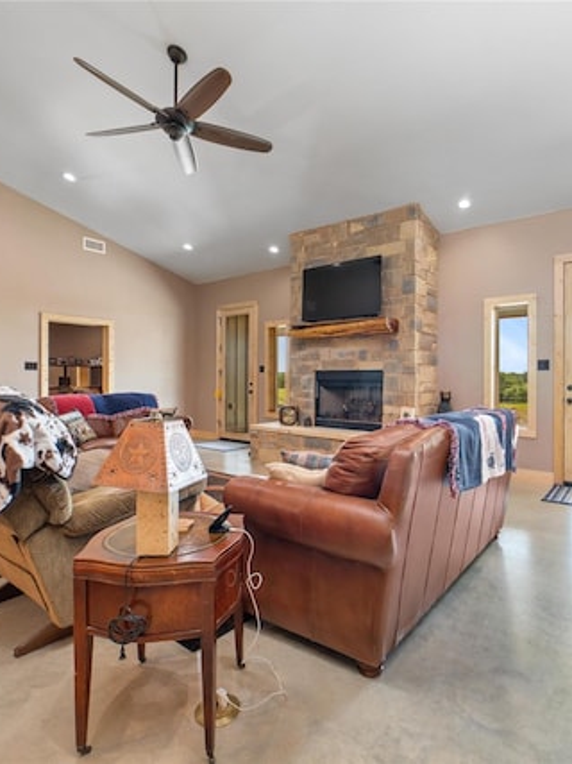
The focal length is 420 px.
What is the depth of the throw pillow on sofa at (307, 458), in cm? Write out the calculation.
Edge pixels: (280, 456), (332, 461)
True size ≈ 26.7 cm
Size in the image = √((332 − 280)² + (461 − 456)²) = 52 px
Depth = focal length × true size ÷ size in the image = 420 × 26.7 ÷ 52 = 215.7 cm
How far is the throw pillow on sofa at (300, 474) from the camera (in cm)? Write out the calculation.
Edge pixels: (264, 467), (326, 477)
True size ≈ 29.2 cm
Size in the image = √((326 − 264)² + (477 − 467)²) = 63 px
Depth = focal length × true size ÷ size in the image = 420 × 29.2 ÷ 63 = 194.7 cm
